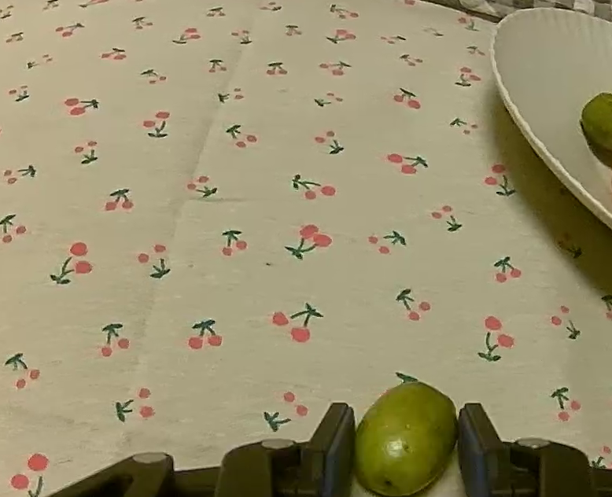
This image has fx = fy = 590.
farther object (the surface at (388, 358) | the surface at (16, 158)): surface at (16, 158)
camera-to-surface at (322, 28) distance (centimeters): 32
extra camera distance the surface at (568, 222) compared to the surface at (119, 415) (centimeters): 7
range the surface at (568, 222) to the surface at (119, 415) (centimeters): 19
distance from camera to the surface at (5, 273) (centimeters): 19
distance the surface at (20, 219) to the surface at (16, 158) (centimeters): 4
camera-to-surface at (20, 219) distance (centimeters): 20
point-to-point distance the surface at (388, 358)–the surface at (322, 28) (centimeters): 21
